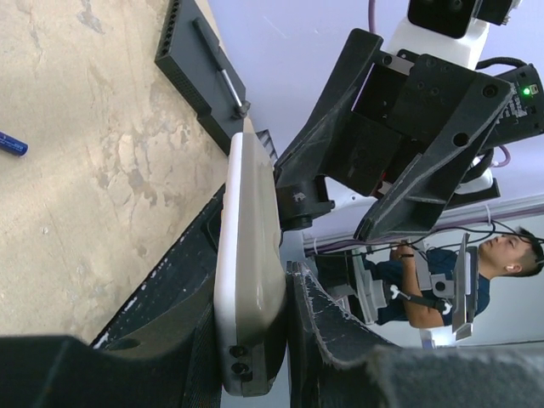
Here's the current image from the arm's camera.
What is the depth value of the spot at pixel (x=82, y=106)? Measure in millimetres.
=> 344
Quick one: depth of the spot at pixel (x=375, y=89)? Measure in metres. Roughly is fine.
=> 0.26
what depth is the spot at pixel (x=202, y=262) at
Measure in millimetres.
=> 476
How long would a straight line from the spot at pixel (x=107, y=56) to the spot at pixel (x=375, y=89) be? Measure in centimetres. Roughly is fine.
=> 29
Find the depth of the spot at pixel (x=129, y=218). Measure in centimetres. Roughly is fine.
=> 37
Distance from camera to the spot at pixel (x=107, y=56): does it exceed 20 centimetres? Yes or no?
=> yes
